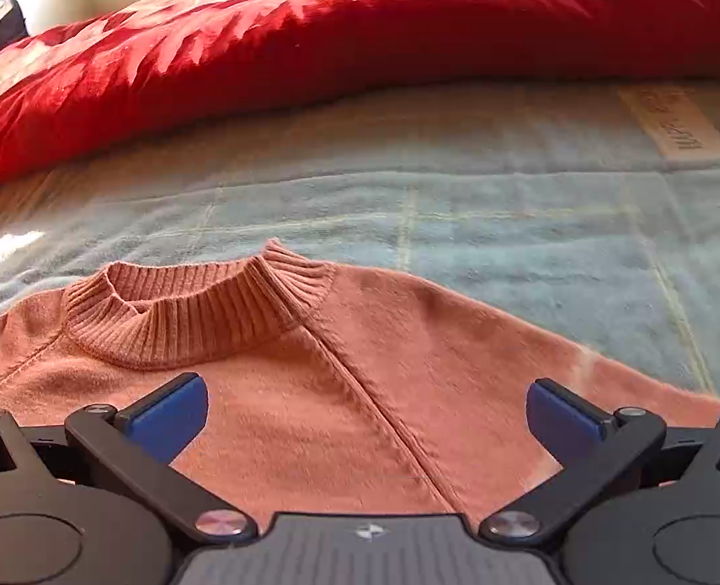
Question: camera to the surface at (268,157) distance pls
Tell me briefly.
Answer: 42.1 cm or so.

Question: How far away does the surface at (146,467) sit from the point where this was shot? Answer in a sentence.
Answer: I'd estimate 7.1 cm.

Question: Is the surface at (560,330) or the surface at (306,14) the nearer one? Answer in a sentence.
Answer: The surface at (560,330) is closest.

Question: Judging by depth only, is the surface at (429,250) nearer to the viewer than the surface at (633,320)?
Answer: No

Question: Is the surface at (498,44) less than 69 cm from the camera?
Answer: Yes

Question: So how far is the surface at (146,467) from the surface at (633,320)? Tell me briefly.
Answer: Approximately 24.6 cm.

